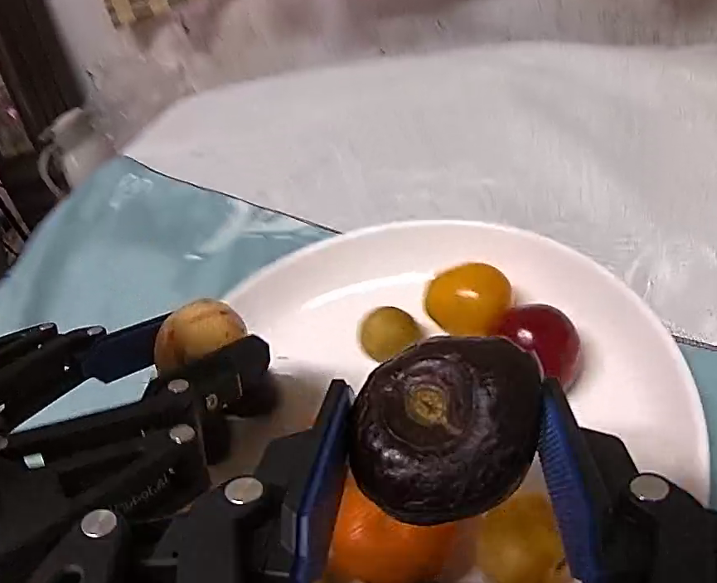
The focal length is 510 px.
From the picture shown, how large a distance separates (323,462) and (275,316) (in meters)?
0.20

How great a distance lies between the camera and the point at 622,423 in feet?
0.59

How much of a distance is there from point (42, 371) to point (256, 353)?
0.09m

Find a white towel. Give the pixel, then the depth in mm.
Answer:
[539, 138], 338 mm

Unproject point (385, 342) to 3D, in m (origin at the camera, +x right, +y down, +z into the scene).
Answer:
(0.012, 0.024, 0.237)

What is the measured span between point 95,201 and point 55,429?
49.2cm

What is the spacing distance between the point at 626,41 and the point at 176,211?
2.698ft

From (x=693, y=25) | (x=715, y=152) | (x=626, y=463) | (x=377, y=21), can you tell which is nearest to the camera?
(x=626, y=463)

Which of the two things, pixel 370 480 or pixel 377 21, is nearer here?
pixel 370 480

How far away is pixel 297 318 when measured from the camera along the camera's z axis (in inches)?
11.16

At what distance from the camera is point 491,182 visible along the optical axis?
12.92 inches

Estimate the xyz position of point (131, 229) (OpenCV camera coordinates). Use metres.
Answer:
(-0.218, -0.055, 0.449)

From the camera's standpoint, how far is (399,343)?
237mm

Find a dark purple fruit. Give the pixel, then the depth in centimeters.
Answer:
(443, 432), 10.4 centimeters

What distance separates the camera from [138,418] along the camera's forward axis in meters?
0.13

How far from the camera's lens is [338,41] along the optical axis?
1007 mm

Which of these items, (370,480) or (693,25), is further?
(693,25)

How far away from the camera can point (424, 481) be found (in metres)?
0.10

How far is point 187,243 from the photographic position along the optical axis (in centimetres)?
39.0
